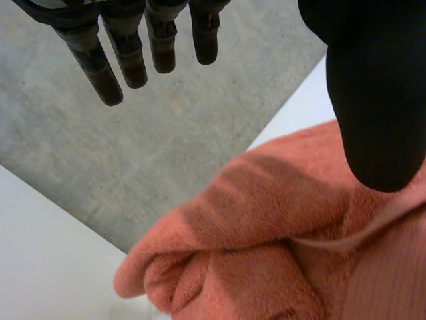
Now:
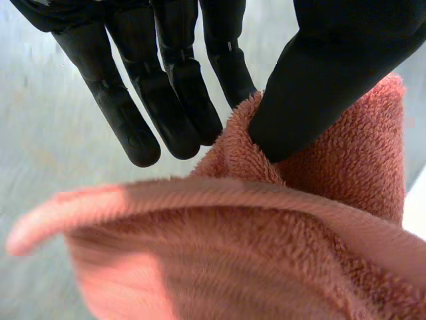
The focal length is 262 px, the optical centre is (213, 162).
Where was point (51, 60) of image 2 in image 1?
out of view
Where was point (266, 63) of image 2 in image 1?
out of view
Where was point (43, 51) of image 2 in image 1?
out of view
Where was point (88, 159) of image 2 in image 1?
out of view
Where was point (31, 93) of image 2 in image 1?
out of view
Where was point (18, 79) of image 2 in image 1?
out of view
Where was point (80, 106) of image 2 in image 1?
out of view
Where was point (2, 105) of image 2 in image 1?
out of view
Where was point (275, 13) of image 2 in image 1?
out of view
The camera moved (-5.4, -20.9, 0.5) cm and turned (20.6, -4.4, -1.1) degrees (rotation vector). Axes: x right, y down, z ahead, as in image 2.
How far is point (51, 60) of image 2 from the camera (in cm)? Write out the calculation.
Match in image 1: out of view, so can't triangulate
Depth ~ 53.6 cm
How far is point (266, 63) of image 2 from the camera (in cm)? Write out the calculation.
Match in image 1: out of view, so can't triangulate
Depth ~ 61.9 cm
